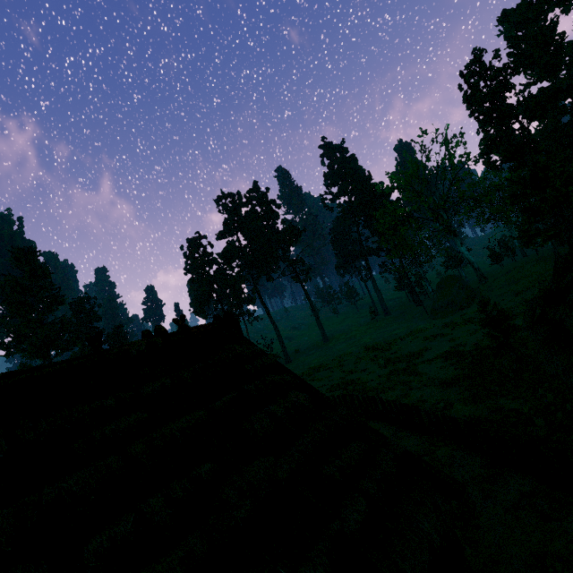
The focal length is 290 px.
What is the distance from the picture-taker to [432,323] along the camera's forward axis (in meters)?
36.7

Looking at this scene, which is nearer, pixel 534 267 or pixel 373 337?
pixel 534 267

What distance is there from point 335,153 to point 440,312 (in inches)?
1896

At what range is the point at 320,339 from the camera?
62.1 meters

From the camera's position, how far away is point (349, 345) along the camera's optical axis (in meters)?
44.3

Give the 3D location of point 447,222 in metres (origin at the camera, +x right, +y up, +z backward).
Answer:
(22.16, 8.83, -39.50)

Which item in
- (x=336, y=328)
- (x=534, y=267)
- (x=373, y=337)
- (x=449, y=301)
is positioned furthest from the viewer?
(x=336, y=328)

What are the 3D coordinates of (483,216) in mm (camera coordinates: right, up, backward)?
(36912, 13201, -53812)

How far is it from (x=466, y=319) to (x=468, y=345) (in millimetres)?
11906

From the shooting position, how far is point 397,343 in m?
32.5

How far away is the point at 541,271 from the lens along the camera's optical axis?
31312 mm

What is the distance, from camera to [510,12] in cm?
4988

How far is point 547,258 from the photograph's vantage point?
33312 millimetres

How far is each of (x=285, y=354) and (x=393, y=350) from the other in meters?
26.0

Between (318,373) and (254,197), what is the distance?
43.7 metres

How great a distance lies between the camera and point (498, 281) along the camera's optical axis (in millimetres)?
36750

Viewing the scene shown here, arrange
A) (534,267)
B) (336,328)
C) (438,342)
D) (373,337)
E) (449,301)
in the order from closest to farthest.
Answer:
(438,342) < (534,267) < (449,301) < (373,337) < (336,328)

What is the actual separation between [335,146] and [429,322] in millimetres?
45749

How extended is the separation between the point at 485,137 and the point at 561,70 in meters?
37.1

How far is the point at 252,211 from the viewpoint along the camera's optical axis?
6191 cm

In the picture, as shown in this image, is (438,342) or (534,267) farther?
(534,267)

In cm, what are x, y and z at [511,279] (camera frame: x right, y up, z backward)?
(2704, 81, -3441)
